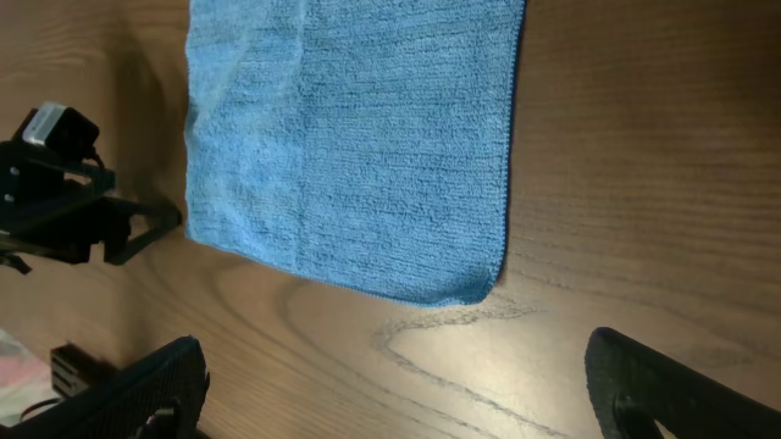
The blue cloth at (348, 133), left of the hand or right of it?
left
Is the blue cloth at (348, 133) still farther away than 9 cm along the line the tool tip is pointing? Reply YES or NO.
YES
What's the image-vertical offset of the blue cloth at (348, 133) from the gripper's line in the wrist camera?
1.3 cm up
